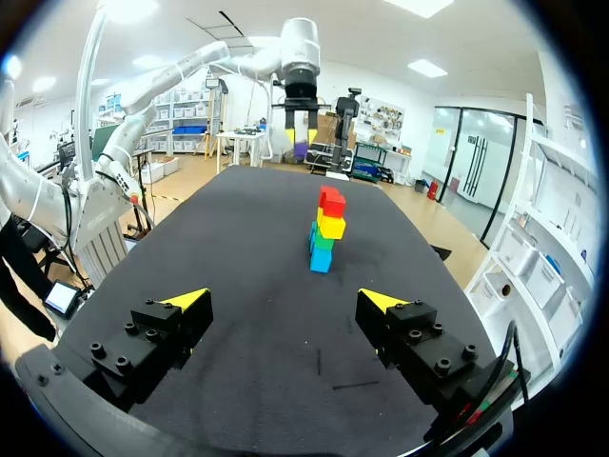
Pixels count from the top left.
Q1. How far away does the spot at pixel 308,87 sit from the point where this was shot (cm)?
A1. 34.3 cm

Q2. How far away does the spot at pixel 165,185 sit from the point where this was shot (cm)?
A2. 251.7 cm

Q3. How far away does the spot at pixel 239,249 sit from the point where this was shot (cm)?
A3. 35.3 cm

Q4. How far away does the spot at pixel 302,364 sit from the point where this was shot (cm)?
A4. 18.5 cm

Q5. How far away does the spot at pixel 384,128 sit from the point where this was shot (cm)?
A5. 400.8 cm

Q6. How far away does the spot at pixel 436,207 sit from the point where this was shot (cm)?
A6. 340.8 cm

